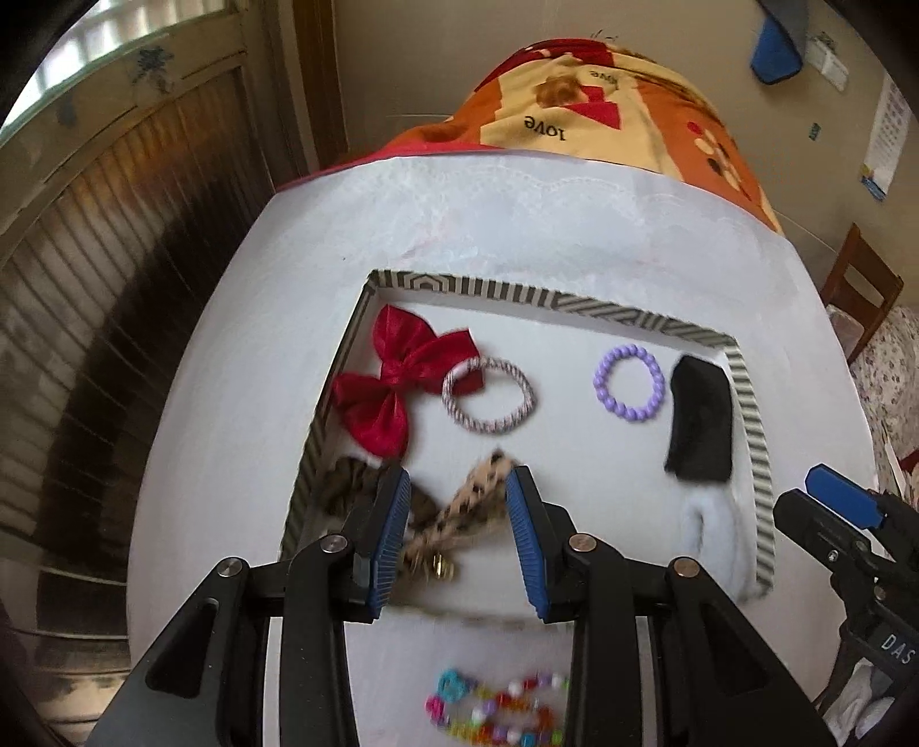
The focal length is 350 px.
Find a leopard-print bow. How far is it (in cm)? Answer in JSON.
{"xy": [471, 506], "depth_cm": 18.5}
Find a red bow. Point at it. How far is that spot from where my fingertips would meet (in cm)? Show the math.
Where the fingertips would meet: pixel (459, 477), depth ≈ 13.1 cm
Red bow: pixel (397, 380), depth ≈ 23.1 cm
Ahead = object depth − fingertip depth = 23.1 − 13.1 = 10.0 cm
Right of the fingertips ≈ -4.1 cm
Down from the fingertips ≈ -3.8 cm
Straight-line distance = √(ahead² + right² + down²) = √(10.0² + (-4.1)² + (-3.8)²) = 11.5 cm
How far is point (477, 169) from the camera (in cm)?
32.2
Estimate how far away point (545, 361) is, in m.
0.267
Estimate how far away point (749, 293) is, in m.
0.318
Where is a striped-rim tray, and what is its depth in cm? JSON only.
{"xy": [517, 293], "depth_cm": 26.5}
